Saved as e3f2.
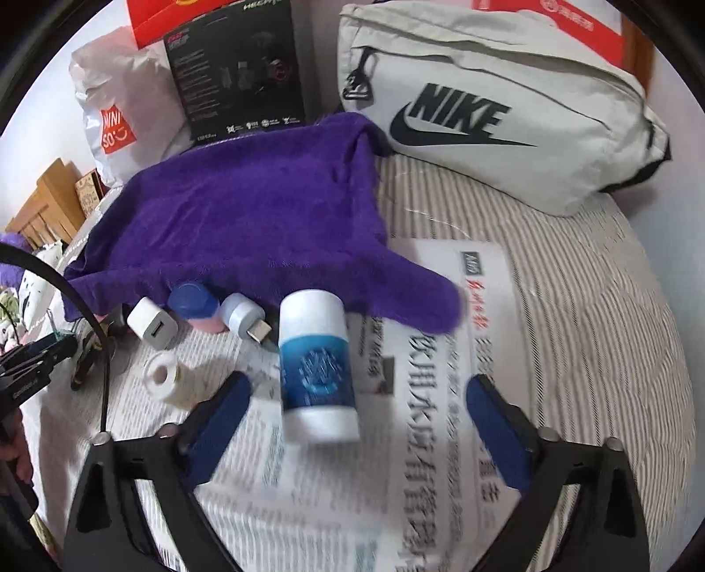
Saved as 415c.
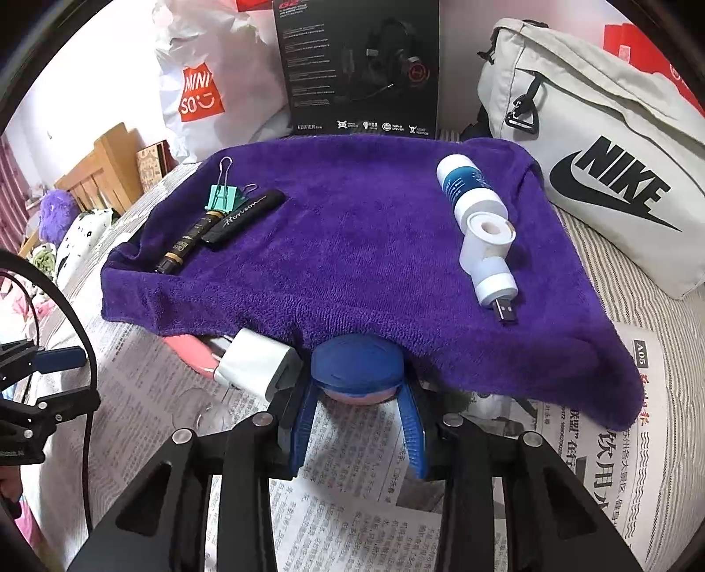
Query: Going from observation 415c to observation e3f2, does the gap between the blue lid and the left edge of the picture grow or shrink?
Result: Shrink.
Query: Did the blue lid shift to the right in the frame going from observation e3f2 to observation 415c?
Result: Yes.
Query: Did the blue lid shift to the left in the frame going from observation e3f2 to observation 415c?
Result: No.
